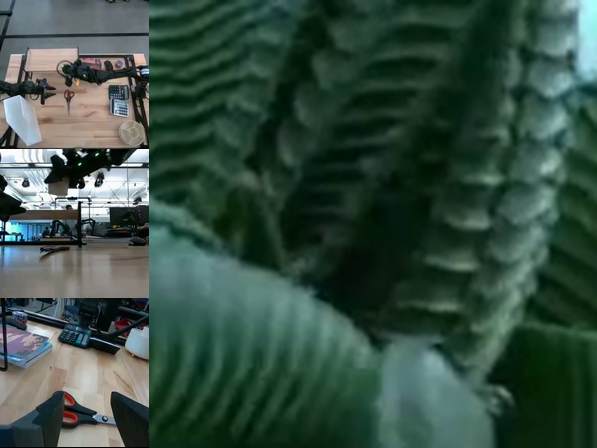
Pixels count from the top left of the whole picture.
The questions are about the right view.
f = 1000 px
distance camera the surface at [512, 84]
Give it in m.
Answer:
0.083 m.
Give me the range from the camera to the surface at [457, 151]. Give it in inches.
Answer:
3.3 in.
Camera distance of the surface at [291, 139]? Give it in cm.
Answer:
8.5 cm.
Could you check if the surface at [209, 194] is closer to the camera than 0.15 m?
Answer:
Yes.
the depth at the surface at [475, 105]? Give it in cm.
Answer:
8.3 cm.
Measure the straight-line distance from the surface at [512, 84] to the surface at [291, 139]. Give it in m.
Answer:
0.018 m.
